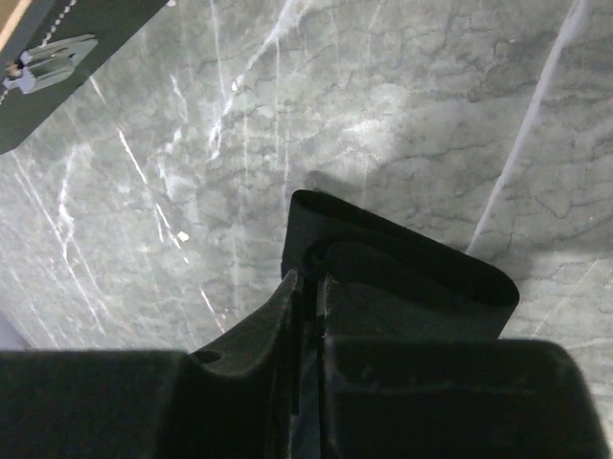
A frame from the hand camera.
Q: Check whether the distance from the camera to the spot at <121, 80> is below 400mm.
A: Yep
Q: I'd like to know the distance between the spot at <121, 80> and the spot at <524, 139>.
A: 165mm
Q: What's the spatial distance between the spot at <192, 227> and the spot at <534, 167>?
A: 166mm
